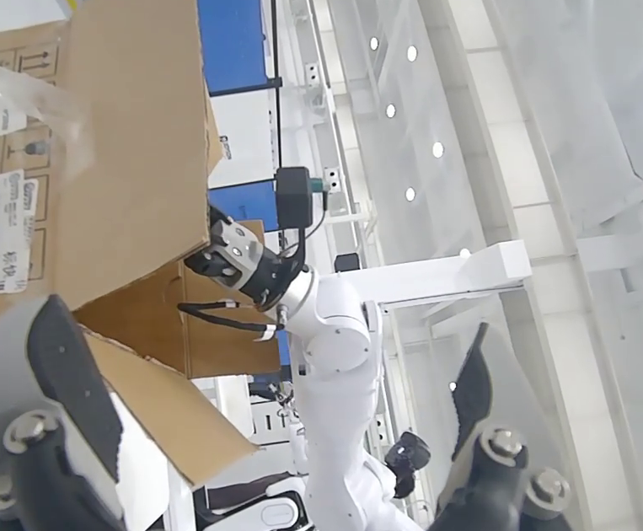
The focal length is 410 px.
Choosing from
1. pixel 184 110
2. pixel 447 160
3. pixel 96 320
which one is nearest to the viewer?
pixel 184 110

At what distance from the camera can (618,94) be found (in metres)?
4.106

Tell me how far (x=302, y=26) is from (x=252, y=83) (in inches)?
170.60

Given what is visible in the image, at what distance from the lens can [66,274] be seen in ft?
0.697

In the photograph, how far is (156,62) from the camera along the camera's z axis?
0.224m

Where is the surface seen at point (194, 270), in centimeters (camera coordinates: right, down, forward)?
(-12.6, 0.5, 39.4)

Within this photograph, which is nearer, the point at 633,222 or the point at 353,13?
the point at 633,222

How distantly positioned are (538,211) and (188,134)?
534.2cm

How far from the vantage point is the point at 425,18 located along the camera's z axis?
233.95 inches

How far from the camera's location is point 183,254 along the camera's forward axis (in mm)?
177

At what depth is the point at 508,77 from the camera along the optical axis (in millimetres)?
5223

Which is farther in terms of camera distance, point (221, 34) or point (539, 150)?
point (539, 150)

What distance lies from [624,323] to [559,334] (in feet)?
2.107

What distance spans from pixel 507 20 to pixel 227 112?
3810 mm

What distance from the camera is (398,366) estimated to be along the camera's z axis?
6699 mm

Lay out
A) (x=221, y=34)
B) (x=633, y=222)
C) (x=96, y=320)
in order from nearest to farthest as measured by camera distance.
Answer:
(x=96, y=320) < (x=221, y=34) < (x=633, y=222)

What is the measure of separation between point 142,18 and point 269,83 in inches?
126.41

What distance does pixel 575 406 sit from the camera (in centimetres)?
440.8

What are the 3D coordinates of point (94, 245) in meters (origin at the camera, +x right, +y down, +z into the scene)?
(-0.124, -0.012, 0.209)

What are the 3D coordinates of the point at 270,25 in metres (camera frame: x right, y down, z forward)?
(-0.350, -1.614, 2.802)

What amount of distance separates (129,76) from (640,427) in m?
5.688

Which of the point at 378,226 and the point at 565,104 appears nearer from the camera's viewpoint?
the point at 565,104

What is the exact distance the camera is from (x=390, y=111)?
22.703 ft
